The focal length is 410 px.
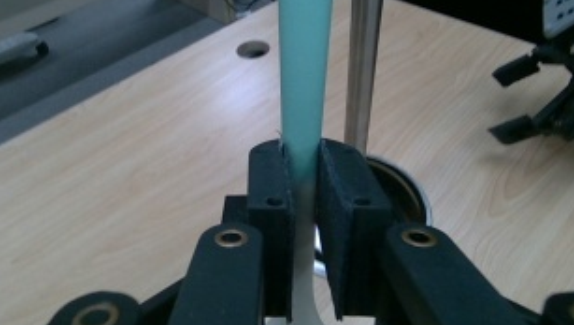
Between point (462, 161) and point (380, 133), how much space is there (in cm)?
8.8

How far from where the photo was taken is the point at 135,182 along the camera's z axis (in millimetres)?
429

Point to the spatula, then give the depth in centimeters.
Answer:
(303, 40), 8.2 centimeters

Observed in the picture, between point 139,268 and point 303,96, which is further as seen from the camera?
point 139,268

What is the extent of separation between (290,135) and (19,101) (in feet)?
6.16

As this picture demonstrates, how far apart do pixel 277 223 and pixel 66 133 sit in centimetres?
49.7

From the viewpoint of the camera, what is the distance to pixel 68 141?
1.572 ft

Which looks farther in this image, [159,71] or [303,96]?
[159,71]

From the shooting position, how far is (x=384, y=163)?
1.398ft

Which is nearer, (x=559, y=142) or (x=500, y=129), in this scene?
(x=500, y=129)

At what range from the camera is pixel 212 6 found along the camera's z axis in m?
1.92

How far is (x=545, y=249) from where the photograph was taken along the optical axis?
356 millimetres

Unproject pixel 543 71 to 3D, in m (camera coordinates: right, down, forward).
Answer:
(0.315, -0.112, 0.517)

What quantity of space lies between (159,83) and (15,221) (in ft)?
0.82

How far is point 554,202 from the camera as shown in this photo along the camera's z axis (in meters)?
0.39

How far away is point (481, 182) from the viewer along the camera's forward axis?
0.41 meters

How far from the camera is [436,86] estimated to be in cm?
51.1

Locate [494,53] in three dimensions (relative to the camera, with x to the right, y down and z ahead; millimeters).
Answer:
(274, -145, 551)
